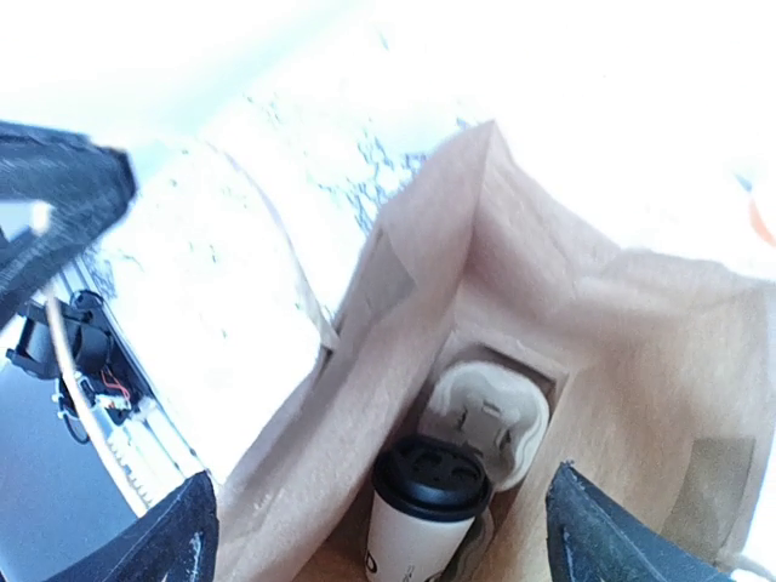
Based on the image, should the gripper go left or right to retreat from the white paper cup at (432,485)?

left

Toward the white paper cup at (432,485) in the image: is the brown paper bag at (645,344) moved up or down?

down

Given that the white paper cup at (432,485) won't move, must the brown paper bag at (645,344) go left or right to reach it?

left

